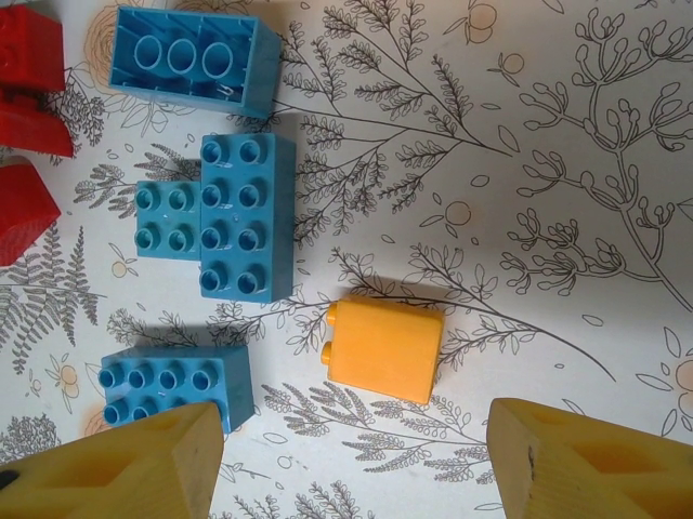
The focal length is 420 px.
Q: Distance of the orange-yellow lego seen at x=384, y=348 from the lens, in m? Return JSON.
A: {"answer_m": 0.151}
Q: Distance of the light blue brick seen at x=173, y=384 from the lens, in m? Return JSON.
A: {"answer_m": 0.174}
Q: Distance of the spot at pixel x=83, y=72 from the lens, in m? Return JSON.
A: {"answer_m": 0.201}
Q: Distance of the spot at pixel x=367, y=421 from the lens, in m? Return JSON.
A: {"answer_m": 0.171}
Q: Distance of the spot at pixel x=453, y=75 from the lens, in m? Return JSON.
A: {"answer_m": 0.152}
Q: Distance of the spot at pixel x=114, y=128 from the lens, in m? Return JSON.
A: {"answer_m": 0.198}
